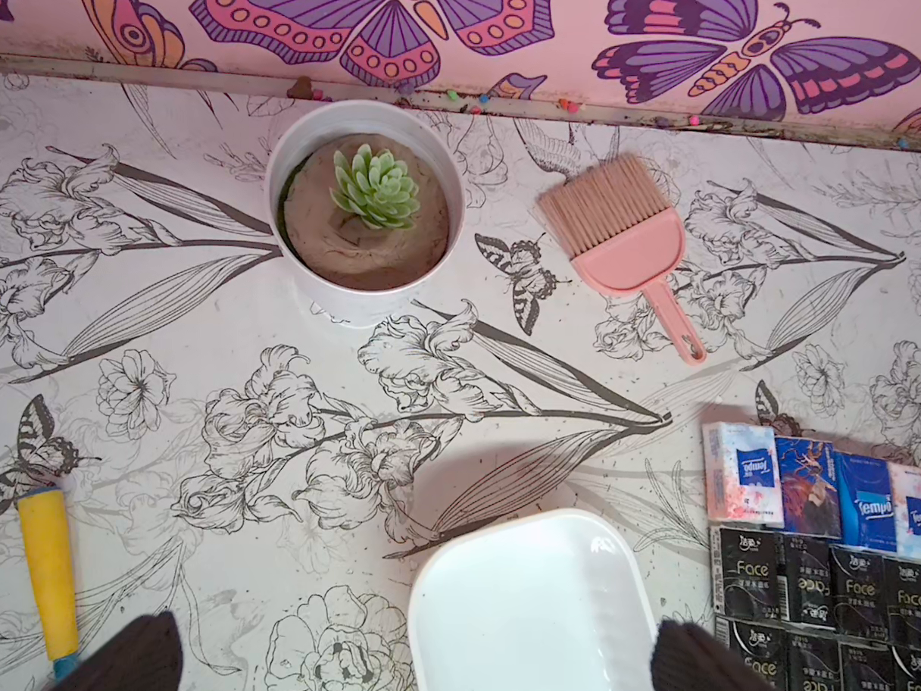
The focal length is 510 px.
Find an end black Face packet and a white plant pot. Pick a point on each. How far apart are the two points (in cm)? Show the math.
End black Face packet: pixel (743, 549), depth ≈ 40.7 cm
White plant pot: pixel (354, 117), depth ≈ 34.3 cm
Offset in the image plane ≈ 42.1 cm
Depth offset = 40.7 - 34.3 = 6.4 cm
Straight-line distance = √(offset in the image plane² + depth offset²) = √(42.1² + 6.4²) = 42.6 cm
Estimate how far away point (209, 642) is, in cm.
35.6
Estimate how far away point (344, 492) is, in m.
0.39
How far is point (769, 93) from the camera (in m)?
0.53
